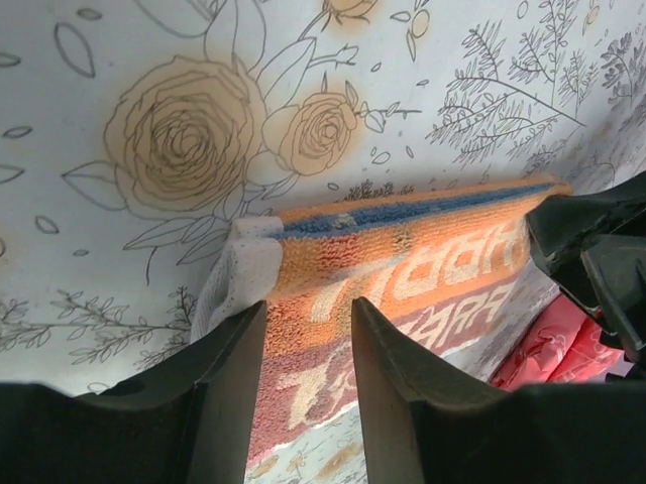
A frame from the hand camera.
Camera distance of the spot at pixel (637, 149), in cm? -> 39.4cm
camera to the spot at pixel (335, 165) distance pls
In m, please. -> 0.141m
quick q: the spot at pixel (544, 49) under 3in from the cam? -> no
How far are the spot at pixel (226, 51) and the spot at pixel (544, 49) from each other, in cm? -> 15.1cm
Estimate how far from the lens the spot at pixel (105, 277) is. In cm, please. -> 10.8cm
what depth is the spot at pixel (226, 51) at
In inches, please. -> 3.8in
